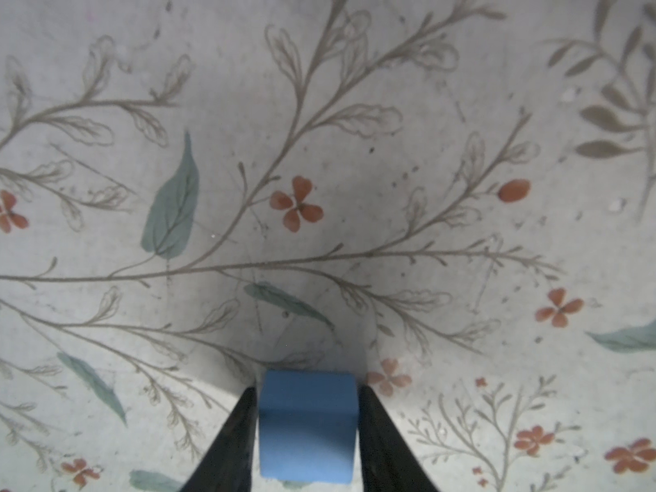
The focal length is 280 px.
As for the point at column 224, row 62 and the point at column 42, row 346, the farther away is the point at column 42, row 346.
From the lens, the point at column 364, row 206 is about 0.078 metres away.
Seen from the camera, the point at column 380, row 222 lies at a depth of 0.080 metres.
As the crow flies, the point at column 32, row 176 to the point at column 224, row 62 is 0.064 metres.
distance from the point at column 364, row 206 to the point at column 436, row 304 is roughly 0.037 metres
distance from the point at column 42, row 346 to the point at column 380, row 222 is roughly 0.122 metres
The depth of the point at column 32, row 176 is 0.072 metres.
